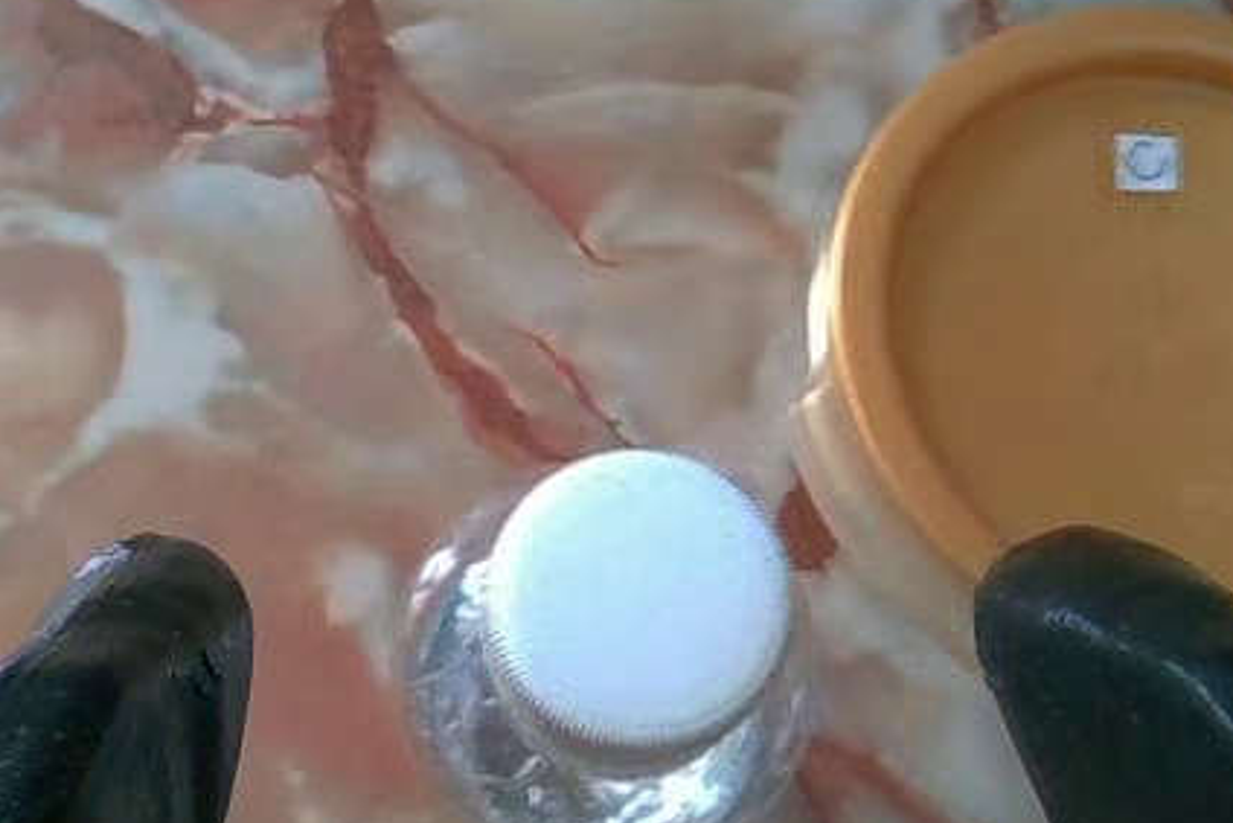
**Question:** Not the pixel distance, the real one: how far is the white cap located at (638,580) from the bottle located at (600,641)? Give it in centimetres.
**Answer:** 0.7 cm

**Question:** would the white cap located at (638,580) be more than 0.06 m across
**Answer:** no

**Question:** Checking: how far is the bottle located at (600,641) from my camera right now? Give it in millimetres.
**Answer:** 104 mm

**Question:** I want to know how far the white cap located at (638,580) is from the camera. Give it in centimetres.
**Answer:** 10.6 cm

